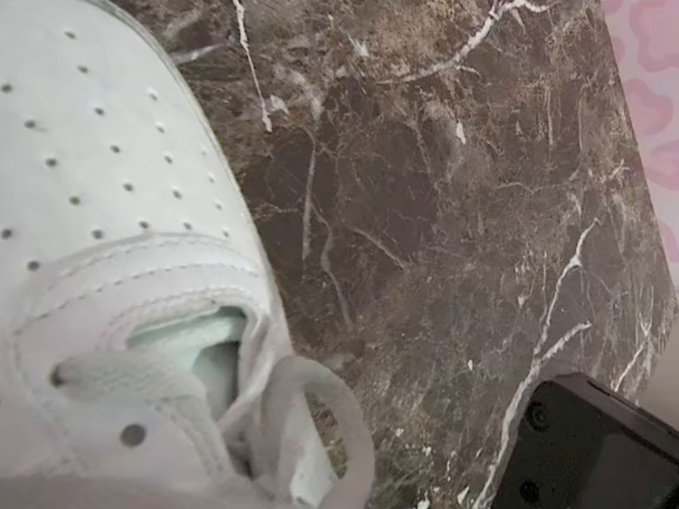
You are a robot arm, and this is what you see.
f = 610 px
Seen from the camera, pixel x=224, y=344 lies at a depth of 14 cm.
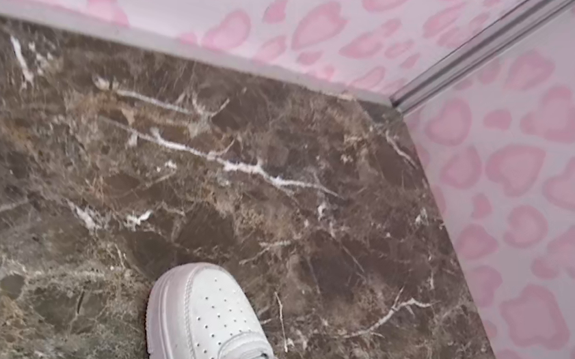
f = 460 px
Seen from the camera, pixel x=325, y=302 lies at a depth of 50 cm.
